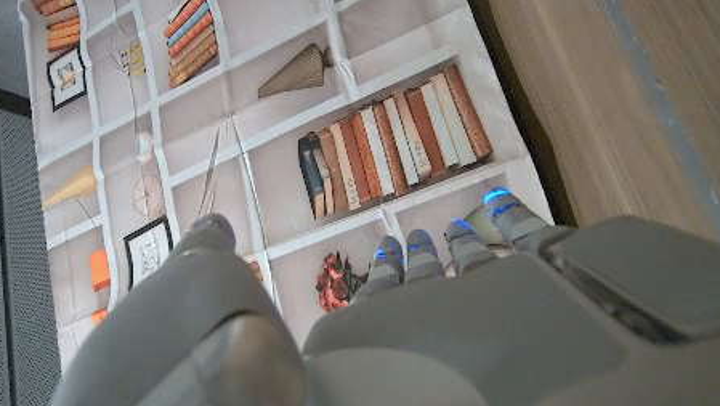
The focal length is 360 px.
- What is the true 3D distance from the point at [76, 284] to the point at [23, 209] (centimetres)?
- Roughly 82.6 centimetres
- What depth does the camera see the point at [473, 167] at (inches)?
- Roughly 18.9 inches
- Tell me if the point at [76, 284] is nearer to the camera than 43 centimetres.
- No
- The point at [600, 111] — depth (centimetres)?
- Roughly 33.6 centimetres
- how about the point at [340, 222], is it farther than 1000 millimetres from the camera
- No
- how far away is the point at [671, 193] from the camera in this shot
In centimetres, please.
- Roughly 28.3 centimetres
